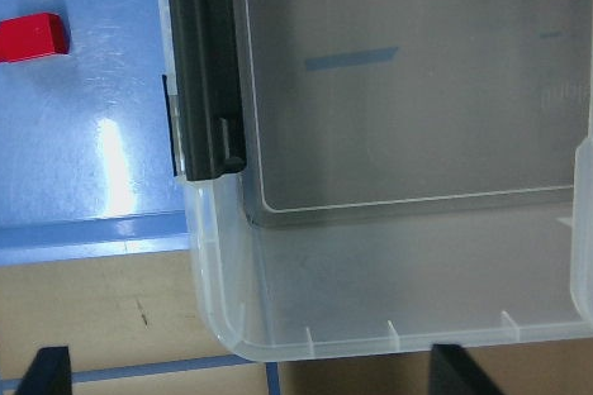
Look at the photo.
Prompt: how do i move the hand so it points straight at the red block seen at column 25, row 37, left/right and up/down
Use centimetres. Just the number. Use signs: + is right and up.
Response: [-14.9, 10.5]

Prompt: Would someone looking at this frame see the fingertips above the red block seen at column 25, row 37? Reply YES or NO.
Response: NO.

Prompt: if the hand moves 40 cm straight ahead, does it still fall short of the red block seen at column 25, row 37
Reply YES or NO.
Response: NO.

